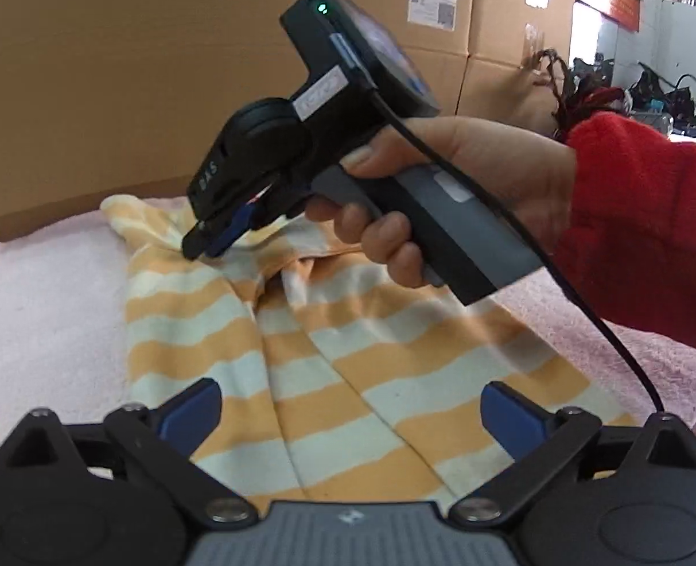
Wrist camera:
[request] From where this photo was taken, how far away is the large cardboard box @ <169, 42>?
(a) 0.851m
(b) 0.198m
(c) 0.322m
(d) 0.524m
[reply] (c) 0.322m
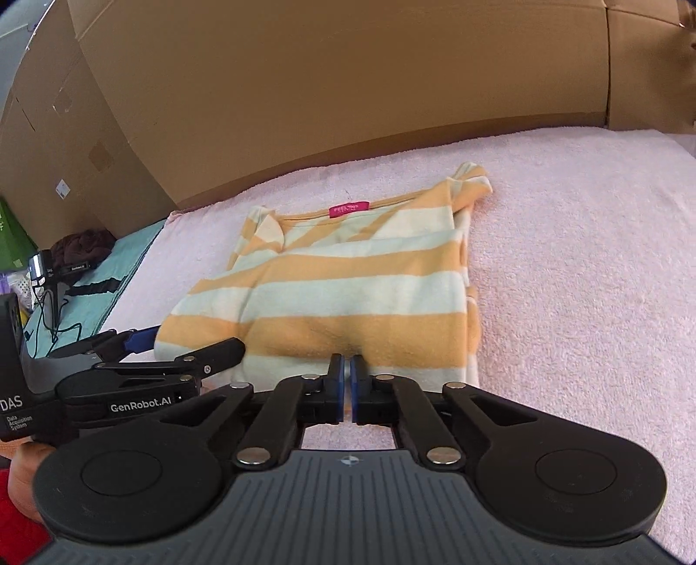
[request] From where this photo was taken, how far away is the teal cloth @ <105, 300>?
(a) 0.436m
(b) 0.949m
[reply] (a) 0.436m
